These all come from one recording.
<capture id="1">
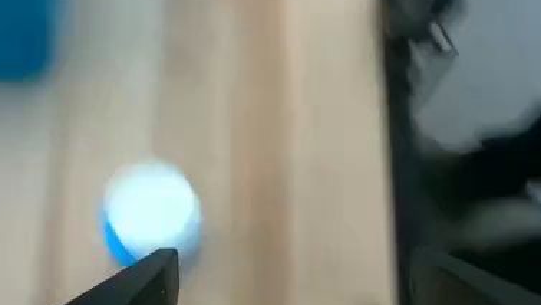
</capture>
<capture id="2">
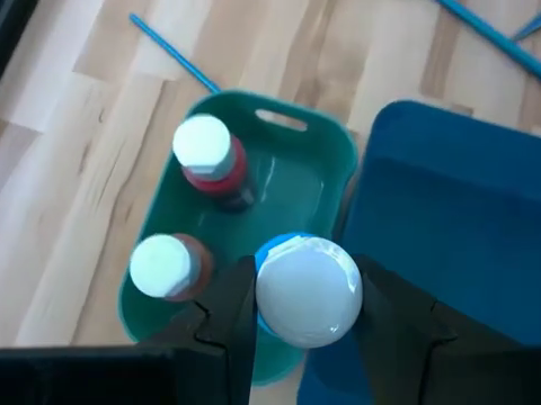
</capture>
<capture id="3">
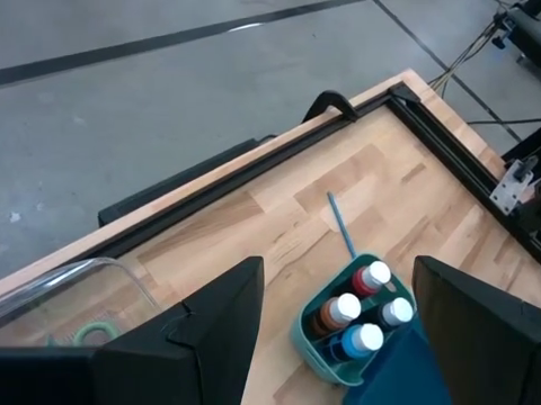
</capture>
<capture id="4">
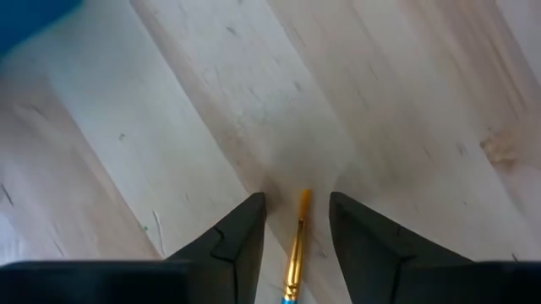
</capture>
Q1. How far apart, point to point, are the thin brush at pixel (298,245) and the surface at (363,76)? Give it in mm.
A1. Approx. 73 millimeters

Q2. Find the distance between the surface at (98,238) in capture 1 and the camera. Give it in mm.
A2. Approx. 224 millimeters

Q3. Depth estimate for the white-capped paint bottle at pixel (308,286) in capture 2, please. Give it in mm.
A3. Approx. 88 millimeters

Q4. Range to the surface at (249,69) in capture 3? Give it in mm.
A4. Approx. 1970 millimeters

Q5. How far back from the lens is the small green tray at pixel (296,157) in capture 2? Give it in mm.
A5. Approx. 262 millimeters

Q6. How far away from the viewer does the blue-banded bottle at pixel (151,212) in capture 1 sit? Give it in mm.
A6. Approx. 140 millimeters

